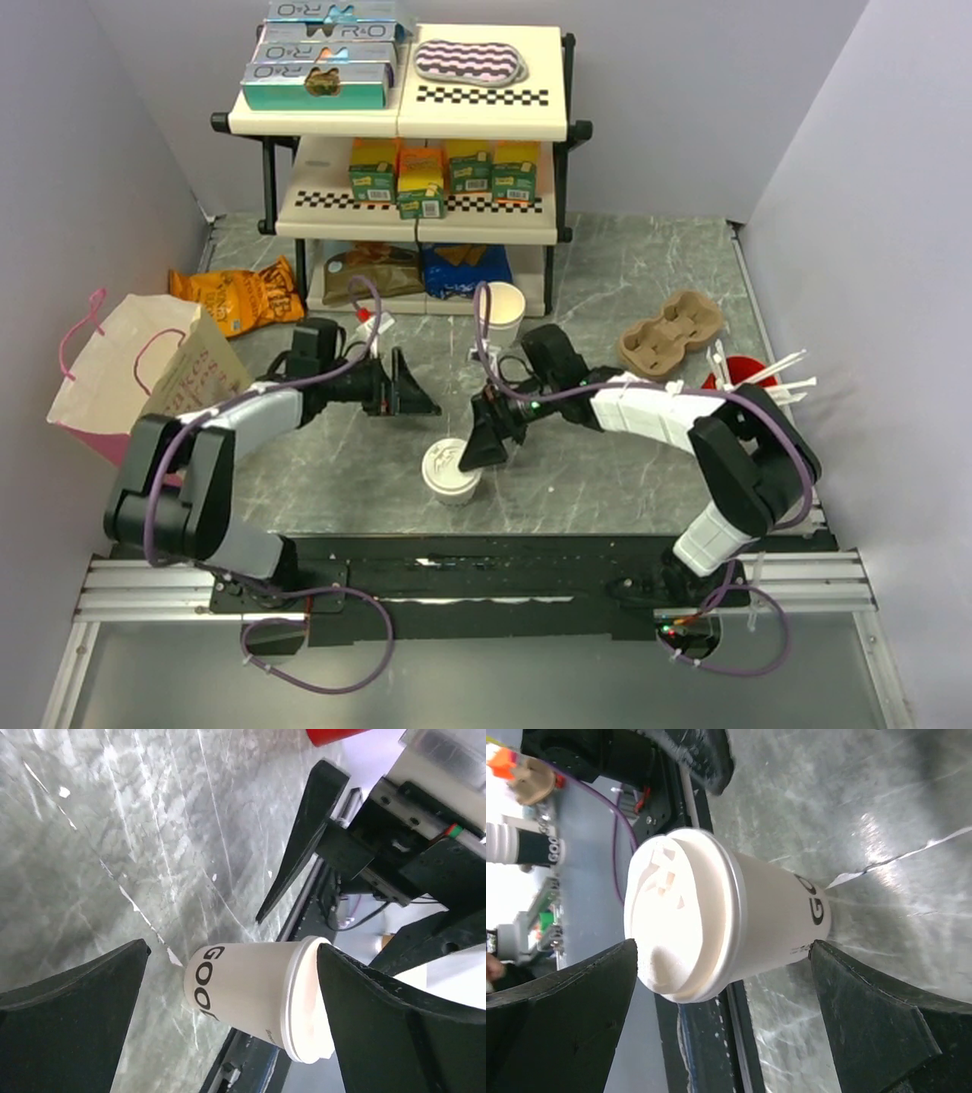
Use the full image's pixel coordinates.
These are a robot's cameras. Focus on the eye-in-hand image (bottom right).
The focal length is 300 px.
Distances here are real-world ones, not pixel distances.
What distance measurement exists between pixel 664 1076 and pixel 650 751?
1.296 feet

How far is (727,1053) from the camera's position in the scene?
281mm

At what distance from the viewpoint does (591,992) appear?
0.101 m

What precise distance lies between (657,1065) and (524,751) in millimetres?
376

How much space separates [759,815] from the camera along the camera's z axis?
26.4cm

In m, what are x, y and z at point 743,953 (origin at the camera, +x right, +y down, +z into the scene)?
(0.004, 0.019, 0.132)

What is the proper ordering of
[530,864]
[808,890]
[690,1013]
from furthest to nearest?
1. [530,864]
2. [690,1013]
3. [808,890]

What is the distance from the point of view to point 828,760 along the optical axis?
0.216m

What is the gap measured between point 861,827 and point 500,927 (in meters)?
1.029

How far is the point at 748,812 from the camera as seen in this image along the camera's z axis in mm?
273

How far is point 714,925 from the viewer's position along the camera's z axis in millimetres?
122

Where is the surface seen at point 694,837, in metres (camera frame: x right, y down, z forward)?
(-0.019, -0.033, 0.139)

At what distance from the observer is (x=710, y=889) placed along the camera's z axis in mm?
124

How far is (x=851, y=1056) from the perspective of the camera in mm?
98

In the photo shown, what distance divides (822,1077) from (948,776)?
0.208 metres

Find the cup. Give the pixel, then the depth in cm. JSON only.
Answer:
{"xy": [729, 922], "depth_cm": 12.2}

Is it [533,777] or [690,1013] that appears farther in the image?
[533,777]
